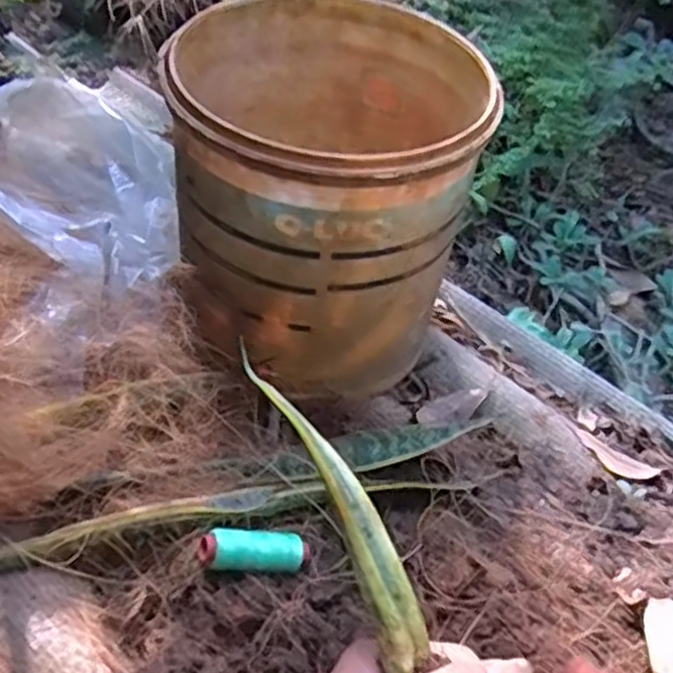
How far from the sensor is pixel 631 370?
1.74 m

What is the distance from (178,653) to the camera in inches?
14.57

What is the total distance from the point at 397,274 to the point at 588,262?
1.58m

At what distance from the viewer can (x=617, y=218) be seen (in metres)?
2.21

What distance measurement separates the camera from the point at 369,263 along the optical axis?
0.41m

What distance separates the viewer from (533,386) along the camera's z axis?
545mm

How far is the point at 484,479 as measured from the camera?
464 millimetres

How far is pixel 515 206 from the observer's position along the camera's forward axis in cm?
203.1

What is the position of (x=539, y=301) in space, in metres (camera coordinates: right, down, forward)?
(0.515, -0.089, 1.915)

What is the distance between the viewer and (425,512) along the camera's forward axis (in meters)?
0.43

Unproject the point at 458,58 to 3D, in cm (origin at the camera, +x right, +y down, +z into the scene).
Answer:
(7.3, -16.6, 45.3)

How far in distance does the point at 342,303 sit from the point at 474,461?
134mm

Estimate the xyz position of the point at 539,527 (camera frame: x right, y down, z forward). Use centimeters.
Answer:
(12.1, 11.4, 44.6)

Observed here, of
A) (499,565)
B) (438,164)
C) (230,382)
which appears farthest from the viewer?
(230,382)

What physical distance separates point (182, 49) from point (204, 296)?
142 mm

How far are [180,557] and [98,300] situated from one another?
17.4 cm

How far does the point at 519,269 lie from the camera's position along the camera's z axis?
192.4cm

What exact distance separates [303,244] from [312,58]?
0.18 metres

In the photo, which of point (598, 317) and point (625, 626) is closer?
point (625, 626)

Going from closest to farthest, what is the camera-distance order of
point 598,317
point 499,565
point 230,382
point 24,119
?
point 499,565, point 230,382, point 24,119, point 598,317

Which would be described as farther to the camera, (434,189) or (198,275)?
(198,275)

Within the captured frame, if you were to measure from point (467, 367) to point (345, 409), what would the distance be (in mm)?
104

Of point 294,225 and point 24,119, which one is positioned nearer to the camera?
point 294,225
